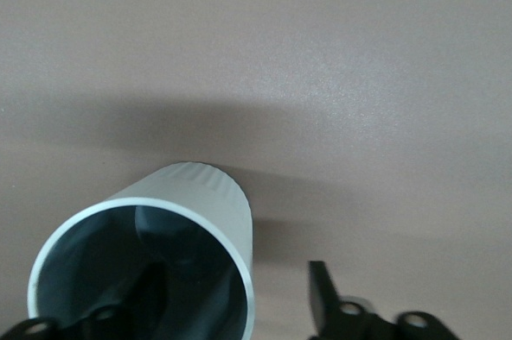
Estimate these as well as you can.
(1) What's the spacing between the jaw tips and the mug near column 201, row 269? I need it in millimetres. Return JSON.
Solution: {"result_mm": 54}
